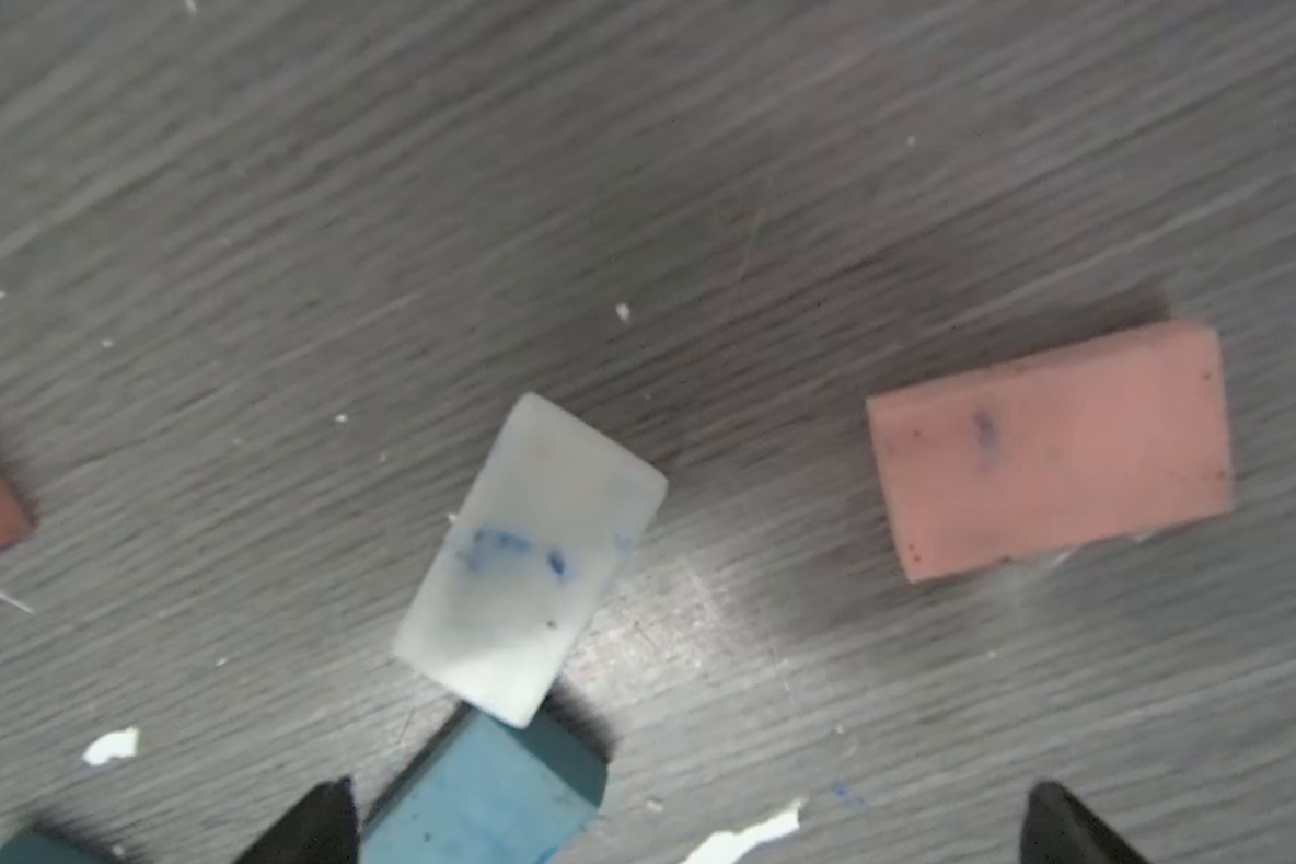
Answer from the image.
> Let's figure out how wide the pink eraser at (1051, 453) is. (Unit: millimeters)
26 millimetres
> What is the true length of the pink eraser at (1051, 453), not its size in pixels?
A. 67 millimetres
B. 45 millimetres
C. 99 millimetres
B
> How far would I have to move to get from the white eraser at (533, 554) to the blue eraser at (478, 833) in a straight line?
A. 30 millimetres
B. 18 millimetres
C. 49 millimetres
C
